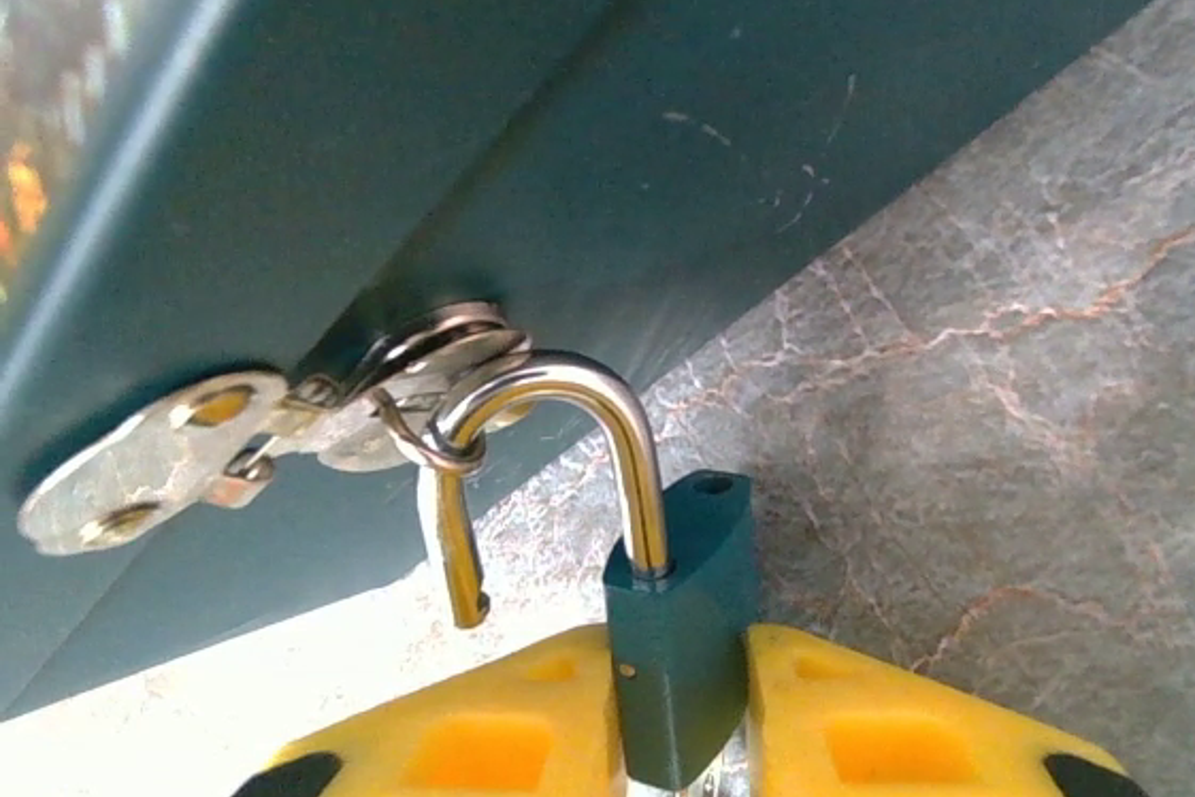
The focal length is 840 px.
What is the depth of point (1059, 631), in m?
0.084
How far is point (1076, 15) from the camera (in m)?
0.072
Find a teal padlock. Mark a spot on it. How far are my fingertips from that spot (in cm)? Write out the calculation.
Where the fingertips would meet: pixel (693, 664), depth ≈ 9.3 cm
Teal padlock: pixel (678, 625), depth ≈ 8.1 cm
Ahead = object depth - fingertip depth = 8.1 - 9.3 = -1.2 cm
Right of the fingertips ≈ -0.2 cm
Down from the fingertips ≈ -0.9 cm
Straight-line distance = √(ahead² + right² + down²) = √((-1.2)² + (-0.2)² + (-0.9)²) = 1.5 cm
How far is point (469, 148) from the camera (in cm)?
4.9
